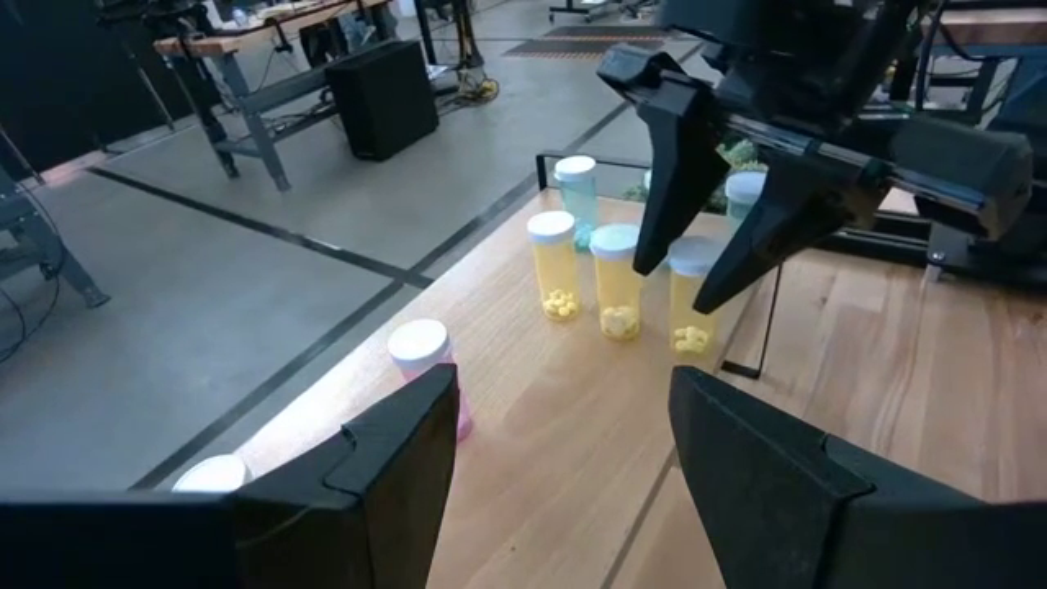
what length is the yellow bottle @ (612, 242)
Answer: 6.5 centimetres
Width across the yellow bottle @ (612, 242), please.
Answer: 2.2 centimetres
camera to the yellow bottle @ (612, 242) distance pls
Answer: 27.0 centimetres
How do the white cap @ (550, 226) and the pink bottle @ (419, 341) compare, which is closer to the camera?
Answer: the pink bottle
